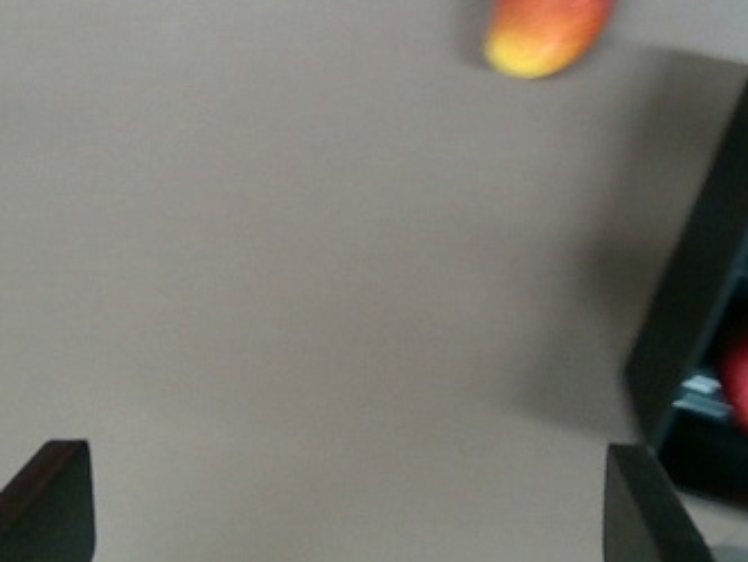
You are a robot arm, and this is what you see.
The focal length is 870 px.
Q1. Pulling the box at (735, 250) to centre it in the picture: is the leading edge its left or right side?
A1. left

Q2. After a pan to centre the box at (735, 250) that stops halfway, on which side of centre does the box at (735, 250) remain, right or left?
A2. right

